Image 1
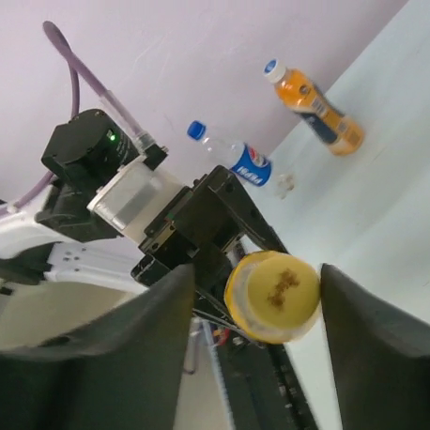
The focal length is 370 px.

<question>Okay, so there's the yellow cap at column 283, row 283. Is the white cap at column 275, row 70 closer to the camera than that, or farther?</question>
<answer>Farther</answer>
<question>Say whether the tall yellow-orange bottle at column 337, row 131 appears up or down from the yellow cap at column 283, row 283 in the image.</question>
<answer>Up</answer>
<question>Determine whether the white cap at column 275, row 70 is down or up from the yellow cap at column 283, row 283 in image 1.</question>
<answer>Up</answer>
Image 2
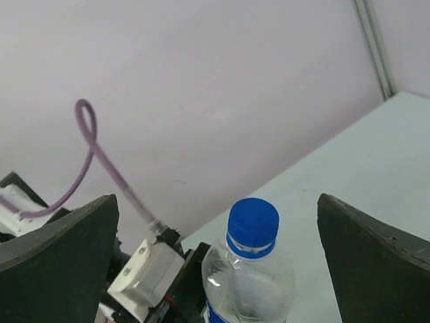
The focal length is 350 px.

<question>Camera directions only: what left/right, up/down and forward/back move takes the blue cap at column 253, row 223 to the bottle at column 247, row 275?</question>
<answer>0.1 cm left, then 4.1 cm down, then 2.8 cm forward</answer>
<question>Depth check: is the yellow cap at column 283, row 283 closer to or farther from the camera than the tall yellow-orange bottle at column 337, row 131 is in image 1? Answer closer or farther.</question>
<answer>Closer</answer>
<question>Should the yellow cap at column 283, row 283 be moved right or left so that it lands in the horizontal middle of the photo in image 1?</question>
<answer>Left</answer>
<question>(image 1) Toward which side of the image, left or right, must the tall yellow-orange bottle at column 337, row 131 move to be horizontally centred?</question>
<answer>Left</answer>
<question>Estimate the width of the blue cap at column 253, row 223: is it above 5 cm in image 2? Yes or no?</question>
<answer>No</answer>
